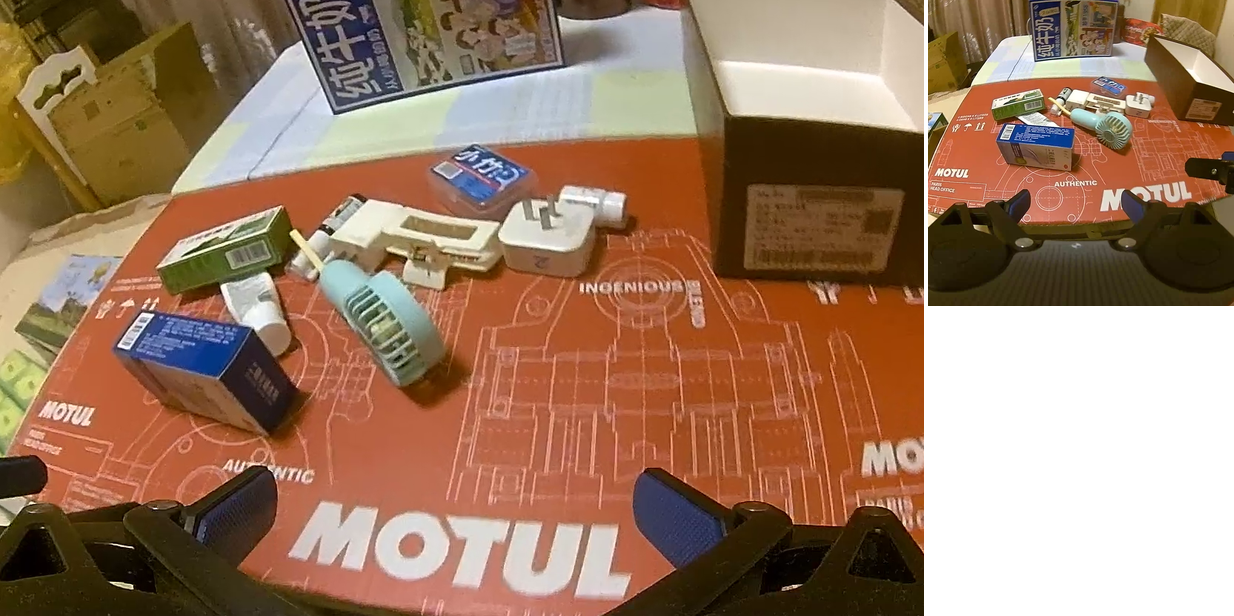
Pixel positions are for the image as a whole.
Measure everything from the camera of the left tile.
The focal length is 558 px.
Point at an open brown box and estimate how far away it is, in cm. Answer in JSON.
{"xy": [865, 242], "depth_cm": 26.5}
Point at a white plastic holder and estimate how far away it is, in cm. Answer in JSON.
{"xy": [417, 235], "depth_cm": 38.2}
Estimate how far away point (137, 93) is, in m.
1.085
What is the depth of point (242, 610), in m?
0.060
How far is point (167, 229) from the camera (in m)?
0.552
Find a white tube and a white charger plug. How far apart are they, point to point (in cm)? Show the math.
White tube: at (261, 309), depth ≈ 37.4 cm
White charger plug: at (550, 249), depth ≈ 34.5 cm
Difference in the image plane ≈ 19.9 cm
Depth difference = 37.4 − 34.5 = 2.9 cm
Total distance = √(difference in the image plane² + depth difference²) = √(19.9² + 2.9²) = 20.1 cm
